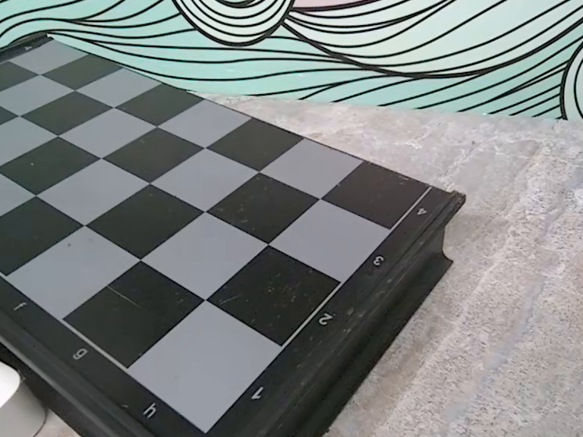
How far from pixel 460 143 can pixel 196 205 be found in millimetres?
206

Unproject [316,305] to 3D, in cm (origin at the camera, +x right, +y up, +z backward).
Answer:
(1.1, -3.3, -20.0)

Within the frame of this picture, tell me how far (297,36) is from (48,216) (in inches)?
10.53

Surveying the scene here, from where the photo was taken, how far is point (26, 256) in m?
0.23

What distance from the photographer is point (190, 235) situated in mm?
237

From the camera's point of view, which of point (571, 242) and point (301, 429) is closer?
point (301, 429)

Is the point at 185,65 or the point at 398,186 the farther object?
the point at 185,65

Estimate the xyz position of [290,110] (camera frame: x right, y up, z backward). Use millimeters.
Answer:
(0, 74, -411)

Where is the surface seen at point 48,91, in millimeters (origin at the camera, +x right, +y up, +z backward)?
(-158, 74, -356)

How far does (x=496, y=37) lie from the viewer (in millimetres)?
415

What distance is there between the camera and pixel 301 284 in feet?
0.69

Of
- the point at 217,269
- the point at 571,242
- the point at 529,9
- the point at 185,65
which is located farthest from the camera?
the point at 185,65

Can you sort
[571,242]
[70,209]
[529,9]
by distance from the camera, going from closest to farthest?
[70,209], [571,242], [529,9]

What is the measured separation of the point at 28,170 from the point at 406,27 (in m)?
0.29

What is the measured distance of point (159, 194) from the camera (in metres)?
0.26

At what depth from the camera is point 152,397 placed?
171 millimetres

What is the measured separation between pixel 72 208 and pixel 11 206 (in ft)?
0.10

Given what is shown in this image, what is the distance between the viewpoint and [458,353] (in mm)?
230

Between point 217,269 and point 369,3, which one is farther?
point 369,3

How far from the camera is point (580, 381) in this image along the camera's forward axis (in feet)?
0.71

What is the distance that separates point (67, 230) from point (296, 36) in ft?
0.89

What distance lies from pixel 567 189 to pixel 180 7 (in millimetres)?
329

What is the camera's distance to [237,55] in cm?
46.4
